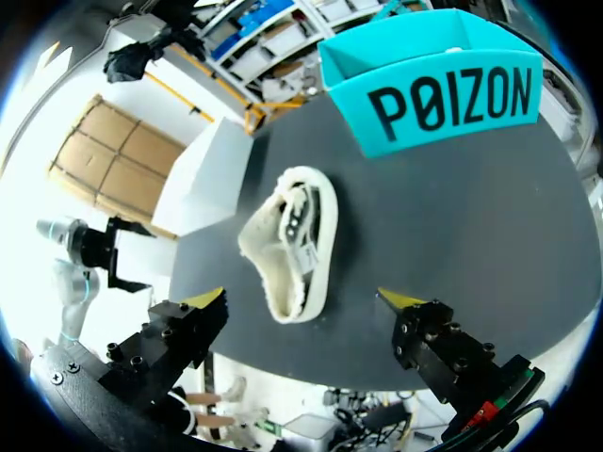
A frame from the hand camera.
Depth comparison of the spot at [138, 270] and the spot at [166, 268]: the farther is the spot at [166, 268].
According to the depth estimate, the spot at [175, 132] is 56.9 inches from the camera.
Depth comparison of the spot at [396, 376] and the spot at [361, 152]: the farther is the spot at [361, 152].
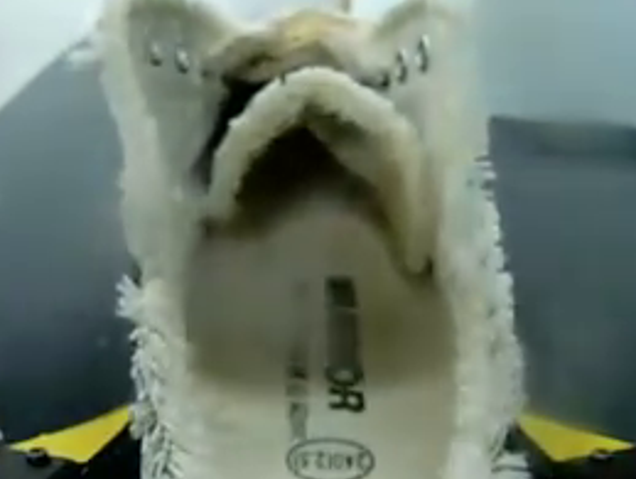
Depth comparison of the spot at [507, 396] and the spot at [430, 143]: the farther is the spot at [430, 143].
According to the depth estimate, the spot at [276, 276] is 5.2 inches from the camera.
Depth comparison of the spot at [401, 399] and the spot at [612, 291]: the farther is the spot at [612, 291].
